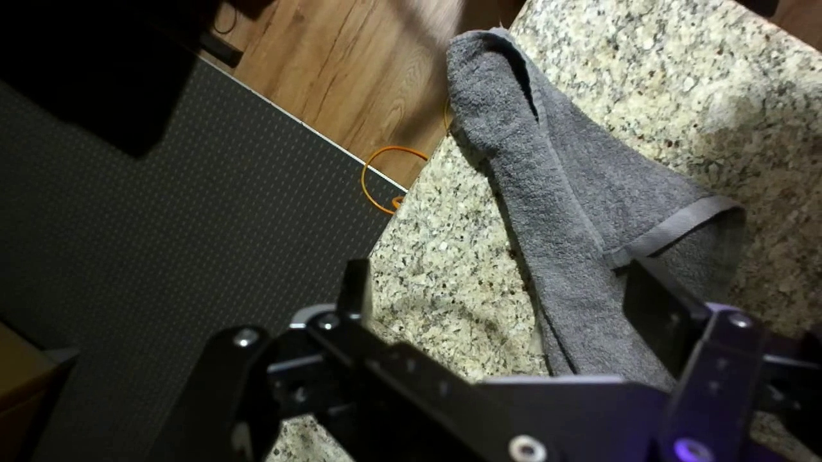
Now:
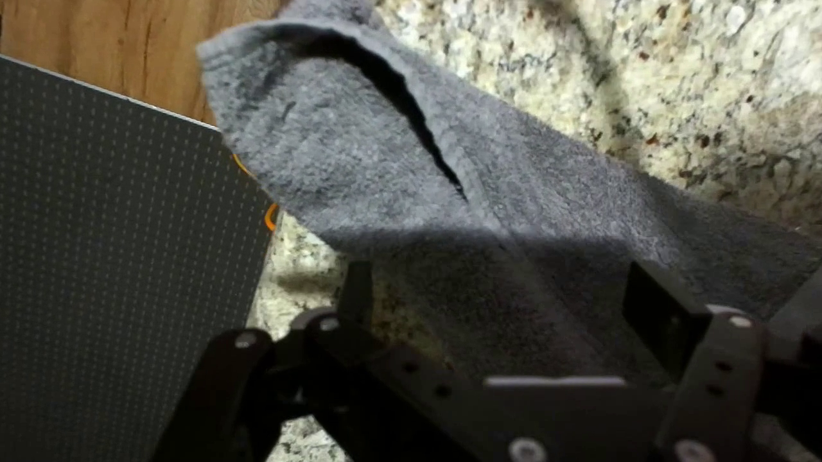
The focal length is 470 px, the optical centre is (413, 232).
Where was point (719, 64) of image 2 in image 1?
[679, 104]
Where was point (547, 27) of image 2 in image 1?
[593, 70]
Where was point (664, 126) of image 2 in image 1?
[648, 130]
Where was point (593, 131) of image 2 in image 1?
[610, 126]
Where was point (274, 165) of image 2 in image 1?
[465, 88]
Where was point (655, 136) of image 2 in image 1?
[642, 135]
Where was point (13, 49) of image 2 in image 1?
[241, 75]
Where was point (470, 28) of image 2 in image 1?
[557, 64]
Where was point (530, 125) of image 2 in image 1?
[576, 111]
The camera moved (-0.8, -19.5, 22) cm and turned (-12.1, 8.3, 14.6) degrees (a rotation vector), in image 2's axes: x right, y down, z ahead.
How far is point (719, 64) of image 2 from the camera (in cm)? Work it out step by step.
Same point in image 1: (679, 104)
Lens distortion: small
Without the rotation = (679, 104) rotated by (12.1, -8.3, -14.6) degrees = (563, -56)
Shift in x = 563 − 719 = -156 px
Pixels from centre = 563 − 413 = 150 px
Depth = (focal length × move right − pixels from centre × move ahead) / shift = (470 × (-0.8) − 150 × 22) / (-156) = (-376 − 3300) / (-156) = -3676 / (-156) = 23.6 cm
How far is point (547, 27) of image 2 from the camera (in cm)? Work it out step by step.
Same point in image 1: (593, 70)
Lens distortion: small
Without the rotation = (593, 70) rotated by (12.1, -8.3, -14.6) degrees = (472, -78)
Shift in y = -78 − 27 = -105 px
Pixels from centre = -78 − 232 = -310 px
Depth = (focal length × move down − pixels from centre × move ahead) / shift = (470 × (-19.5) − (-310) × 22) / (-105) = (-9165 − (-6820)) / (-105) = -2345 / (-105) = 22.3 cm
